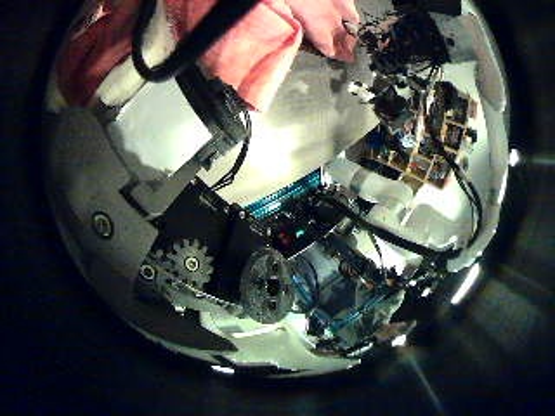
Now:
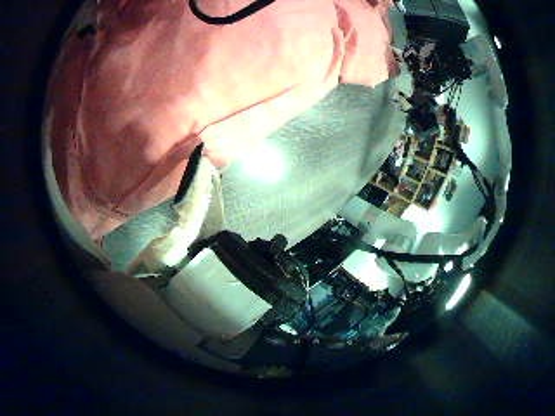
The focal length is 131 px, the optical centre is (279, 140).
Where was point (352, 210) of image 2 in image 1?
[343, 172]
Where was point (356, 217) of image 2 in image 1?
[347, 178]
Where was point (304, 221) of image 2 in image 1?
[278, 161]
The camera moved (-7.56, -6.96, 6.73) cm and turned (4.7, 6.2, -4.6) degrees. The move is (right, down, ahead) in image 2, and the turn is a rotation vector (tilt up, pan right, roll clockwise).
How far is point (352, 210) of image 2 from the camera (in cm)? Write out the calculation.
Same point in image 1: (343, 172)
Lens distortion: too large to triangulate
Depth by eye ≈ 36.4 cm
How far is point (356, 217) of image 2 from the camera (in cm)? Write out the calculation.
Same point in image 1: (347, 178)
Lens distortion: too large to triangulate
Depth by eye ≈ 34.6 cm
